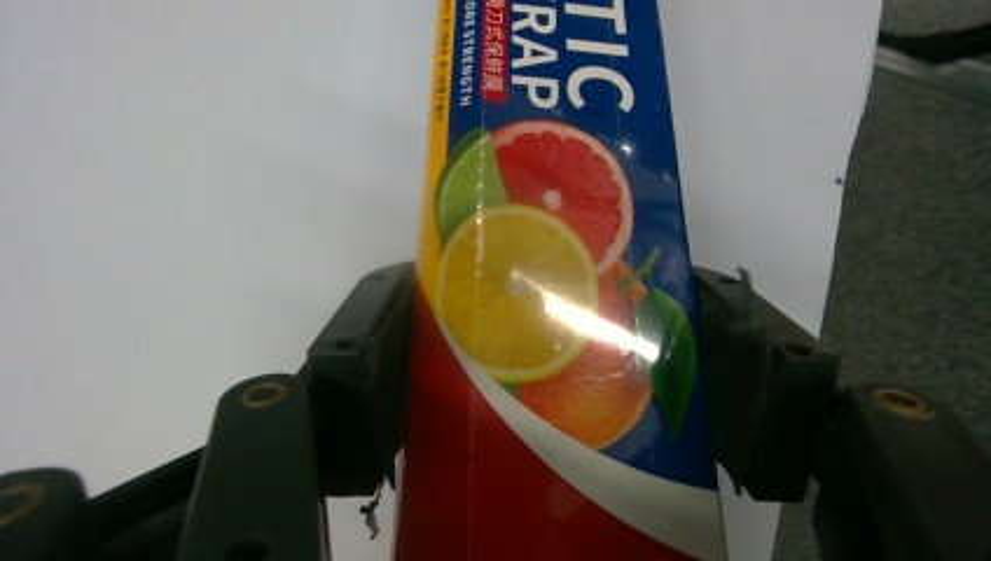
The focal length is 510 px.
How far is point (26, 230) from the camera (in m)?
0.15
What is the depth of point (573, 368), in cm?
7.7
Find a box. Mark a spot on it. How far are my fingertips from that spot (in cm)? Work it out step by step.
Where the fingertips would meet: at (534, 309), depth ~ 11.2 cm
Box: at (559, 466), depth ~ 7.2 cm
Ahead = object depth - fingertip depth = 7.2 - 11.2 = -4.0 cm
Right of the fingertips ~ 0.0 cm
Down from the fingertips ~ 2.0 cm
Distance = sqrt(ahead**2 + right**2 + down**2) = sqrt((-4.0)**2 + 0.0**2 + 2.0**2) = 4.5 cm
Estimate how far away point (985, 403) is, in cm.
84.8
